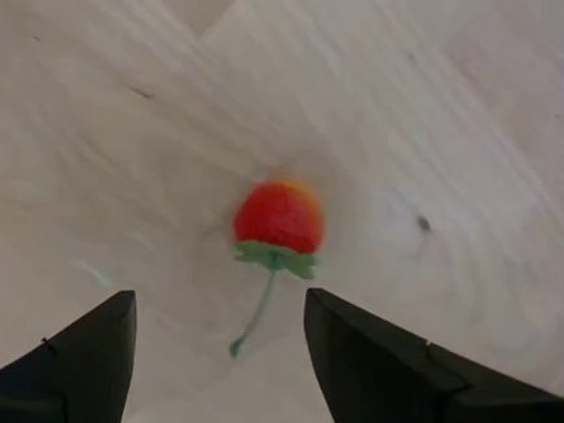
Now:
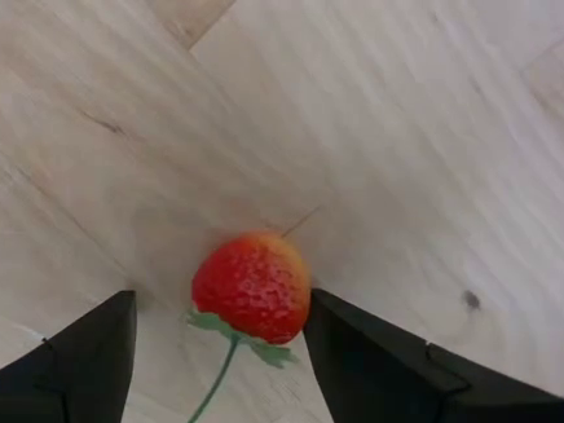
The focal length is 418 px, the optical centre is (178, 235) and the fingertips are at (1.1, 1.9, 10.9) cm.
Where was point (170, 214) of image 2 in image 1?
[189, 160]
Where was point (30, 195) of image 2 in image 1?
[82, 150]
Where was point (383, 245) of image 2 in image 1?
[353, 180]
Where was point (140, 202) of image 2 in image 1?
[166, 151]
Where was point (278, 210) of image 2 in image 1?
[272, 154]
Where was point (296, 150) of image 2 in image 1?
[284, 109]
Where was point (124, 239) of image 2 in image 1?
[154, 181]
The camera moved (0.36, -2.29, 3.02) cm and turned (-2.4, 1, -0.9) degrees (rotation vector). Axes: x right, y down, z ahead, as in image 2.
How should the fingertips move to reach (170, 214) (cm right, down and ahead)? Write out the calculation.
Same point in image 1: (189, 160)
Lens distortion: small
With the camera's turn undone = (189, 160) rotated by (2.4, -1, 0.9) degrees = (183, 142)
Disparity in y = 142 - 214 = -72 px
Pixels from centre = 142 - 235 = -93 px
Depth = (focal length · move down - pixels from centre · move ahead) / disparity = (418 · (-2.29) - (-93) · 3.02) / (-72) = (-957.22 - (-280.86)) / (-72) = -676.36 / (-72) = 9.4 cm
Right of the camera = (x - centre x) · depth / focal length = (170 - 178) · 9.4 / 418 = -0.2 cm
Down from the camera = (y - centre y) · depth / focal length = (214 - 235) · 9.4 / 418 = -0.5 cm
From the fingertips = (right, down, depth) - fingertips = (-0.2, -0.5, 9.4) - (1.1, 1.9, 10.9) = (-1.3, -2.4, -1.5) cm
Would the fingertips close on that exact spot? no
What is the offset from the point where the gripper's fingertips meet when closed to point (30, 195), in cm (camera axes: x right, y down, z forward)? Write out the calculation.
Same point in image 1: (82, 150)
Lens distortion: small
With the camera's turn undone = (82, 150) rotated by (2.4, -1, 0.9) degrees = (75, 130)
Disparity in y = 130 - 195 = -65 px
Pixels from centre = 130 - 235 = -105 px
Depth = (focal length · move down - pixels from centre · move ahead) / disparity = (418 · (-2.29) - (-105) · 3.02) / (-65) = (-957.22 - (-317.1)) / (-65) = -640.12 / (-65) = 9.8 cm
Right of the camera = (x - centre x) · depth / focal length = (30 - 178) · 9.8 / 418 = -3.5 cm
Down from the camera = (y - centre y) · depth / focal length = (195 - 235) · 9.8 / 418 = -0.9 cm
From the fingertips = (right, down, depth) - fingertips = (-3.5, -0.9, 9.8) - (1.1, 1.9, 10.9) = (-4.6, -2.8, -1.1) cm
Would the fingertips close on that exact spot? no
